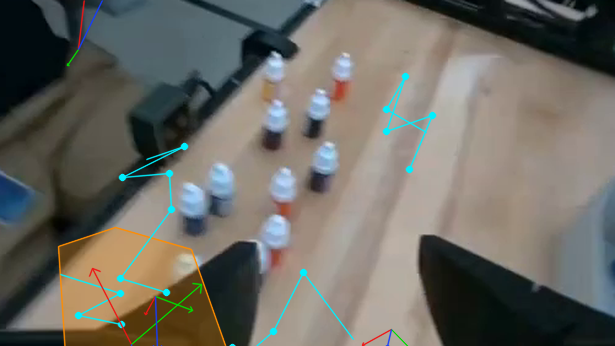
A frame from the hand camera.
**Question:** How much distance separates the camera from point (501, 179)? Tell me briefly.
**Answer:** The camera is 38.2 centimeters from point (501, 179).

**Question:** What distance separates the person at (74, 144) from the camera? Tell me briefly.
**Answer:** 60.8 centimeters from the camera.

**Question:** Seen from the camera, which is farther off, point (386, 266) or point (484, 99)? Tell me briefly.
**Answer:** Probably point (484, 99).

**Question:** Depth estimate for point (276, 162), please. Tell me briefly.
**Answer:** Depth: 34.9 centimeters.

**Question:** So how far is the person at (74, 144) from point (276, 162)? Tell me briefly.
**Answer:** ~42.5 centimeters

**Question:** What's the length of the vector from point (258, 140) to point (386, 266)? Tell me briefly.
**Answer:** 15.8 centimeters

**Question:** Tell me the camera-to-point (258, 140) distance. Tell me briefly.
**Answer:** Its depth is about 36.2 centimeters.

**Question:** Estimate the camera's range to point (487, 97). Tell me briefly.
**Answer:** 46.6 centimeters from the camera.

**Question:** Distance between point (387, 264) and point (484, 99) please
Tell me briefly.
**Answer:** About 26.7 centimeters, straight-line.

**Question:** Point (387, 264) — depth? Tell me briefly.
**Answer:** About 30.1 centimeters.

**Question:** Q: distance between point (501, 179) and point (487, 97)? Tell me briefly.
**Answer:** Somewhere around 12.9 centimeters.

